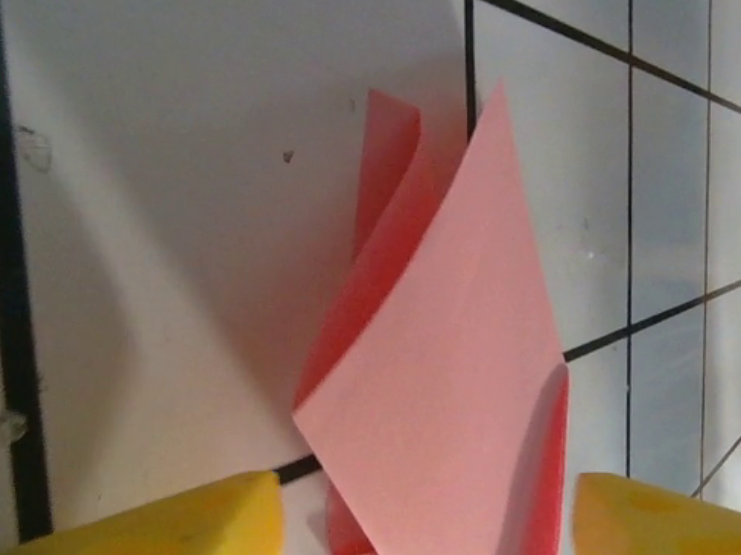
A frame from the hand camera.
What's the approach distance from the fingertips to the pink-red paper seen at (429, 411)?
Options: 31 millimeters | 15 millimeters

31 millimeters

